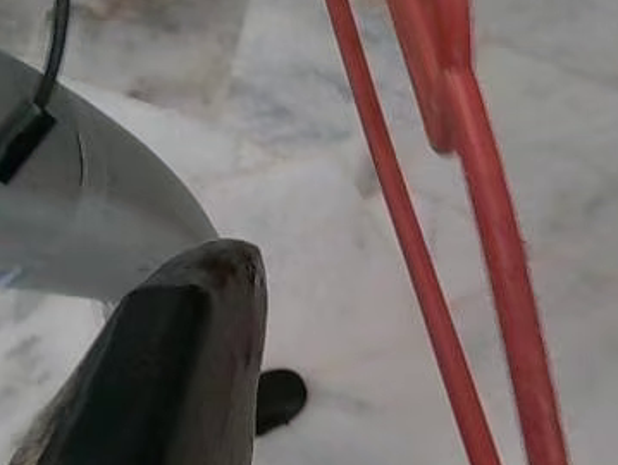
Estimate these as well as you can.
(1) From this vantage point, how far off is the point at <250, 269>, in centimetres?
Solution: Roughly 9.3 cm.
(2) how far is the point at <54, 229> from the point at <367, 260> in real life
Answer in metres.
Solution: Roughly 0.619 m in a straight line.
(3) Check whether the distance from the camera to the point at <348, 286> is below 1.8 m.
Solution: yep
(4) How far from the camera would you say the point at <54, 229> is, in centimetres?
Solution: The camera is 31.1 cm from the point at <54, 229>.
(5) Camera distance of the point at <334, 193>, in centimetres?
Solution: The camera is 95.9 cm from the point at <334, 193>.
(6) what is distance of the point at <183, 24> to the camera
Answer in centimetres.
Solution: I'd estimate 114.5 cm.
